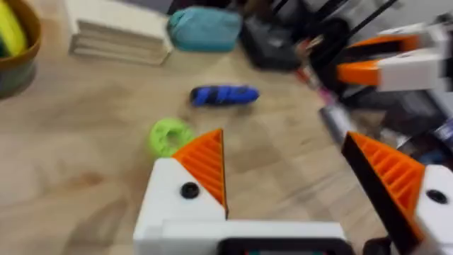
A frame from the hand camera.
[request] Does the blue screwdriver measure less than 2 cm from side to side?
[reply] No.
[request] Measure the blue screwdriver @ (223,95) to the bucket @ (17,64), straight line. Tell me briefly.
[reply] 37.2 cm or so.
